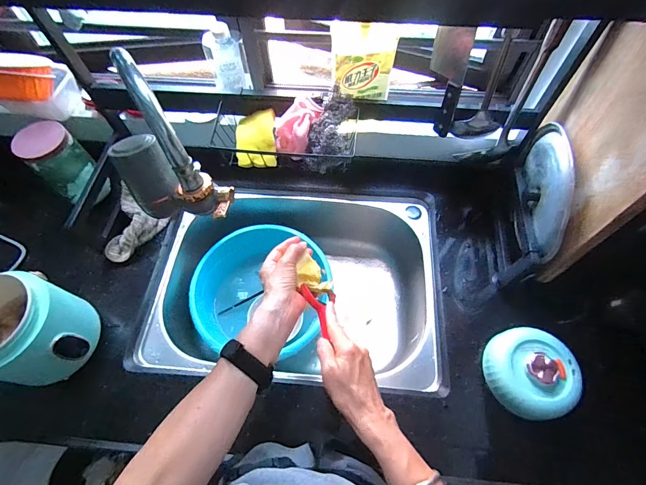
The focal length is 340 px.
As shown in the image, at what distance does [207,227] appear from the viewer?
2.605ft

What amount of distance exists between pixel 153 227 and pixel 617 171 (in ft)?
2.549

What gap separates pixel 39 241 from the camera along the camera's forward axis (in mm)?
724

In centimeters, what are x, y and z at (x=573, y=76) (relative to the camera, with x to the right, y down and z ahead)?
(38.4, -25.5, 52.5)

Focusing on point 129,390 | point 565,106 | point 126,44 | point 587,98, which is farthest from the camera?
point 126,44

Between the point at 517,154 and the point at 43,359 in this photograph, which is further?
the point at 517,154

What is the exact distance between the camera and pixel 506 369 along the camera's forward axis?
0.559 m

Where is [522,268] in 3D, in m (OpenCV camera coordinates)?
(0.343, 0.044, 0.590)

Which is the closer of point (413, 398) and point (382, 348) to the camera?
point (413, 398)

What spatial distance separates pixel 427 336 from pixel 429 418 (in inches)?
5.76

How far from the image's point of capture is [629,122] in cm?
40.7

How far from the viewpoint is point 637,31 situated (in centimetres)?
40.9

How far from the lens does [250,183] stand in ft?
2.656

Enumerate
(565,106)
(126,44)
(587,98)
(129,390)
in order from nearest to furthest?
(587,98)
(565,106)
(129,390)
(126,44)

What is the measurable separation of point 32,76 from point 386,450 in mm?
883

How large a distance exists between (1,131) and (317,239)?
76.5 centimetres

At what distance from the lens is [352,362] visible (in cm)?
40.1

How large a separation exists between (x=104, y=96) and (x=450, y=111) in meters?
0.642

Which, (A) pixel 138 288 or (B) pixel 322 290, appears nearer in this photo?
(B) pixel 322 290

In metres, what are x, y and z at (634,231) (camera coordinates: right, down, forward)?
(0.555, -0.020, 0.612)

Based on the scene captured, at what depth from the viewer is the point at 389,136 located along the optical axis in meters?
0.762

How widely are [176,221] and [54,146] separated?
251 millimetres

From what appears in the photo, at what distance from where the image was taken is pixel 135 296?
2.209 ft
